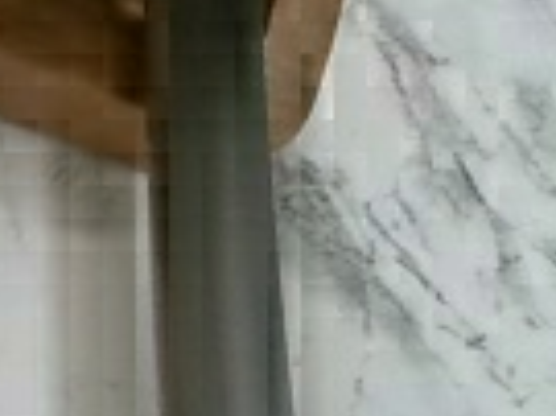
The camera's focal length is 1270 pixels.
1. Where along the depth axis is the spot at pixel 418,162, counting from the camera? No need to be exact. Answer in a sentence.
The distance between the lens and the spot at pixel 418,162 is 26 centimeters.
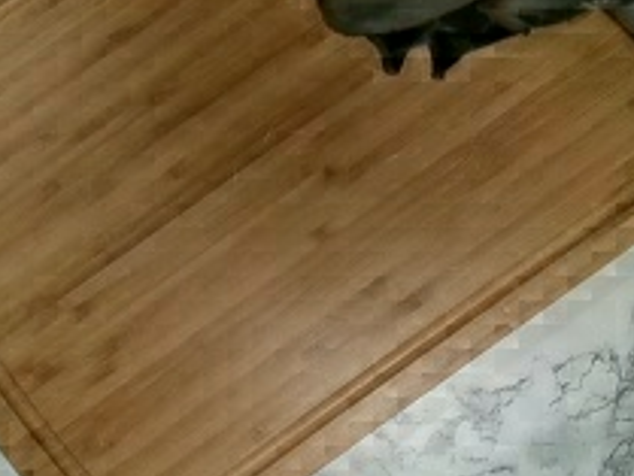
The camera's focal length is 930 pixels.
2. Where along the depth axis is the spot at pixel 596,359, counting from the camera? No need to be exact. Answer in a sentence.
The distance between the lens and the spot at pixel 596,359 is 45 centimeters.
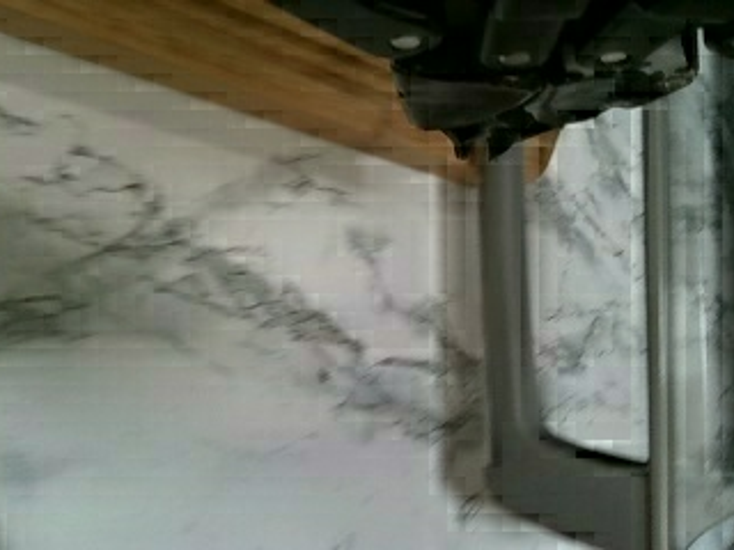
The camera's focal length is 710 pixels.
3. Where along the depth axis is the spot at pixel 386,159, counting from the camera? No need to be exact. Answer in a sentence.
The distance between the lens and the spot at pixel 386,159 is 27 centimeters.
